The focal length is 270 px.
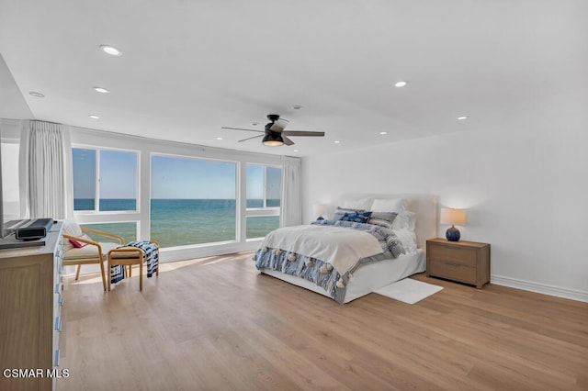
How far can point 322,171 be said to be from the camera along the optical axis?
677 centimetres

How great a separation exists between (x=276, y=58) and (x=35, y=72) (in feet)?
6.96

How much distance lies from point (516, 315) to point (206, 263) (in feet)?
15.1

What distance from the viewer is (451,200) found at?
14.9ft

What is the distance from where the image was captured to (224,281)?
13.6 ft

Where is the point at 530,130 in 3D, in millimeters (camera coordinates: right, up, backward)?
(3274, 896, -3789)

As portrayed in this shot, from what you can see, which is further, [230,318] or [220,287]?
[220,287]

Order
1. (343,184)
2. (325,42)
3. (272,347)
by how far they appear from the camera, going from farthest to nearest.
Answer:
(343,184), (272,347), (325,42)

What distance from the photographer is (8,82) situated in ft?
7.59

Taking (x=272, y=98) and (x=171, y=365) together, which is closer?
(x=171, y=365)

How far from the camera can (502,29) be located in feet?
5.67

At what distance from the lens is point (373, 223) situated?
15.4 ft

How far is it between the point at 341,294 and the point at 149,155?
13.6 feet

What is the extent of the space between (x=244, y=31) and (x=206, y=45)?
347mm

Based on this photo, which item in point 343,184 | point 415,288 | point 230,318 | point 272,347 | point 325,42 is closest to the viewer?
point 325,42

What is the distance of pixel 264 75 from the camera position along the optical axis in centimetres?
240

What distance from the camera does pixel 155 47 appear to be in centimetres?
196

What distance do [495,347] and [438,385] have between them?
873 mm

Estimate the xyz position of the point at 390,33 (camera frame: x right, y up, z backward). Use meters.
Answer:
(0.63, 1.05, -1.77)

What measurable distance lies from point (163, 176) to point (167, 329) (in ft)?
35.6

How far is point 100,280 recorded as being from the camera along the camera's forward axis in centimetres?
407

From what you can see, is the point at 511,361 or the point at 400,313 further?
the point at 400,313

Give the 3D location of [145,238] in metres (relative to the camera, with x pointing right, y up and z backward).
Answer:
(-2.73, -0.79, -5.03)
